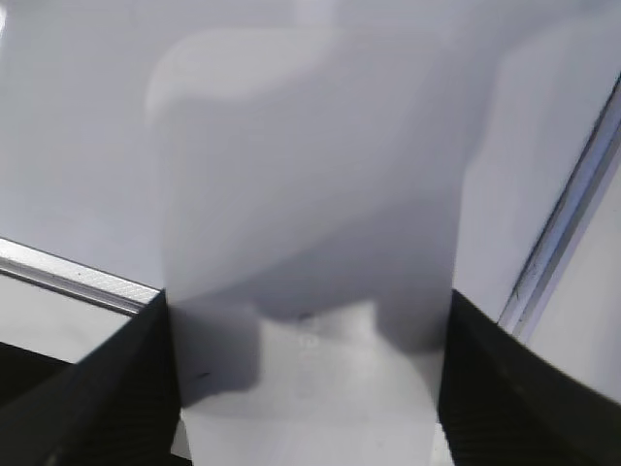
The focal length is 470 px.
[request] What distance separates the point at 23,287 from the camera, in cm? Return JSON.
[reply] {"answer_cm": 26}
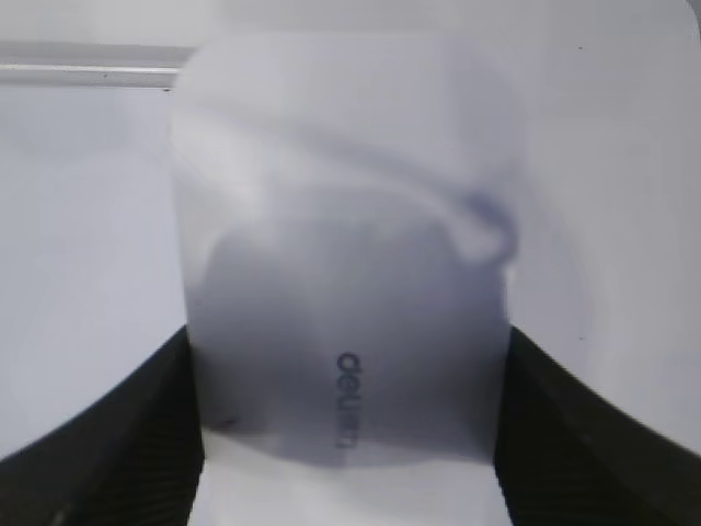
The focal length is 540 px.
[request] What distance separates the point at 311,349 from the camera, in cm? Return JSON.
[reply] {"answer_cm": 11}
